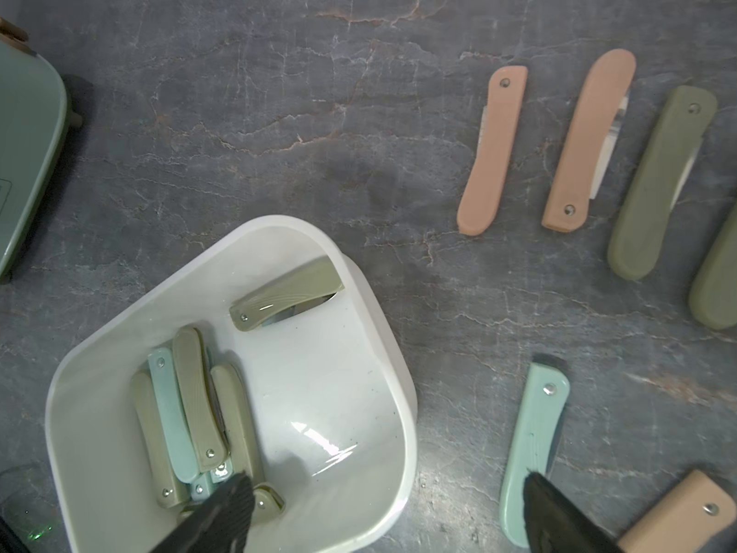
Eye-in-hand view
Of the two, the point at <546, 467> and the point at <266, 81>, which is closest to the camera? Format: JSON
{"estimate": "point at <546, 467>"}
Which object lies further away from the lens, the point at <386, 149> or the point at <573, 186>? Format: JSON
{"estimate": "point at <386, 149>"}
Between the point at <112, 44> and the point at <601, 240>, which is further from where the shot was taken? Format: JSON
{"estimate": "point at <112, 44>"}
